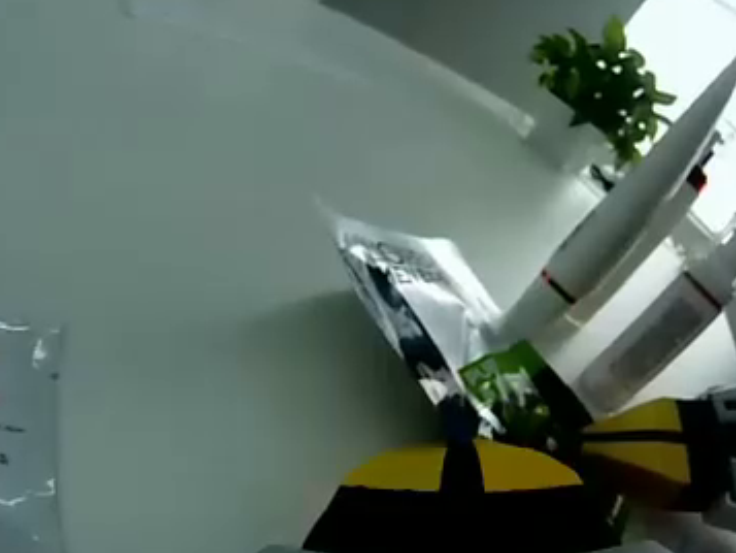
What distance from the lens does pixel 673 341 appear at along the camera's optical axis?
170 mm

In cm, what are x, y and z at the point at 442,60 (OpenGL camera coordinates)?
(40.7, 128.9, -236.2)

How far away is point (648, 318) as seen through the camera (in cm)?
17.9

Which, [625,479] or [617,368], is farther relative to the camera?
[617,368]

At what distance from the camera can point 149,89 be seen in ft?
0.66

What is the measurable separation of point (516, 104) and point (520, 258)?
2.18m

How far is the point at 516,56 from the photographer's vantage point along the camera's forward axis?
208.7 cm

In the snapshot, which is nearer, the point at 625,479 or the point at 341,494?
the point at 341,494

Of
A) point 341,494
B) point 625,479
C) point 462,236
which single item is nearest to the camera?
point 341,494

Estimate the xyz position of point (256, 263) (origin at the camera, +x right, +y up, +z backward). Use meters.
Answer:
(-0.041, 0.004, -0.155)

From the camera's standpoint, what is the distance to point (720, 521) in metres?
0.11

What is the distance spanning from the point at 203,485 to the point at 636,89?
96.4cm

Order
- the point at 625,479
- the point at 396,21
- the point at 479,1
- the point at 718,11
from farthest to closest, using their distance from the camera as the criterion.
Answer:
the point at 396,21 > the point at 479,1 > the point at 718,11 > the point at 625,479

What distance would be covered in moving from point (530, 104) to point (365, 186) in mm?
2211

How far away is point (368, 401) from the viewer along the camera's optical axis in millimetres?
134

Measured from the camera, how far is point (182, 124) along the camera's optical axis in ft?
0.64

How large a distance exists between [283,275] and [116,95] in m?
0.13

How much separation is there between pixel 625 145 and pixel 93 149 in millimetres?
944

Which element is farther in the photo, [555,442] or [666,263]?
[666,263]

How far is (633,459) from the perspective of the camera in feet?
0.45

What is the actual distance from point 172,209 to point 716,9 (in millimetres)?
2590

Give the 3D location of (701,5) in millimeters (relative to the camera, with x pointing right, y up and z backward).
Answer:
(1678, 1420, -1435)

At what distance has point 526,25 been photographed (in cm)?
201.7
